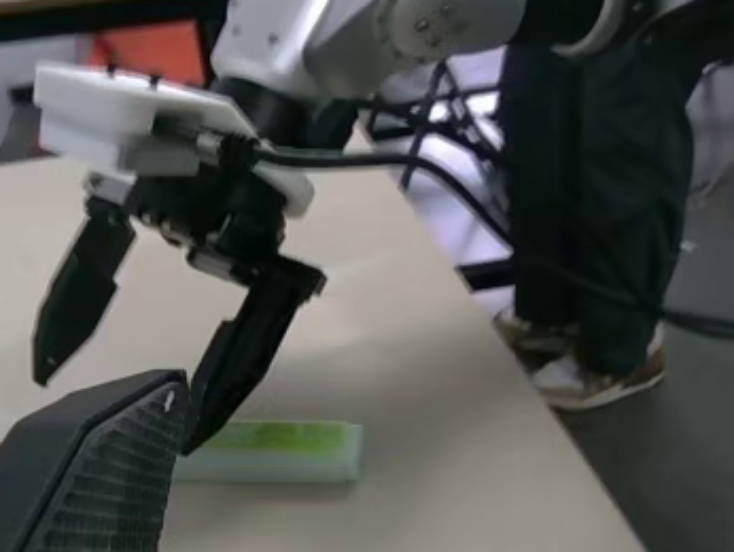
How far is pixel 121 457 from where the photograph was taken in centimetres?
8.1

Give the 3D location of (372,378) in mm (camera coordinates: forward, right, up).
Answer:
(358, 2, -45)

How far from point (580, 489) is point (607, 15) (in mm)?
190

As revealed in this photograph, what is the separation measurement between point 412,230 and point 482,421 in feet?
0.594

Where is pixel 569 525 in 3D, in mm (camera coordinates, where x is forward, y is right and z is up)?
(274, 68, -85)

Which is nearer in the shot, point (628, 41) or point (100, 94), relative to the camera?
point (100, 94)

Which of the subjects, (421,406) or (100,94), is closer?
(100,94)

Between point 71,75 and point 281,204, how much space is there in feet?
0.276

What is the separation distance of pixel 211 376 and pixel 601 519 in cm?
15.1

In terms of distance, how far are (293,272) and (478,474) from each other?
10.3cm

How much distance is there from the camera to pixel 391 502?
0.292m

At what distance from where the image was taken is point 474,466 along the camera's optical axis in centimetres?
30.5

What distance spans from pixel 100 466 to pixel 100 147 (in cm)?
21.1

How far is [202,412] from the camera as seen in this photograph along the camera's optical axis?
1.030 ft

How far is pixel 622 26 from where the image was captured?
0.349 metres

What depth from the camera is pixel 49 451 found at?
0.074 metres

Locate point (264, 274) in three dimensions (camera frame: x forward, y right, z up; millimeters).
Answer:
(320, -39, 0)

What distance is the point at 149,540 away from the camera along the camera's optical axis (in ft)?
0.292

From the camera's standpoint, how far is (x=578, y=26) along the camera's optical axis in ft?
1.139

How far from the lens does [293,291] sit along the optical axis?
324mm
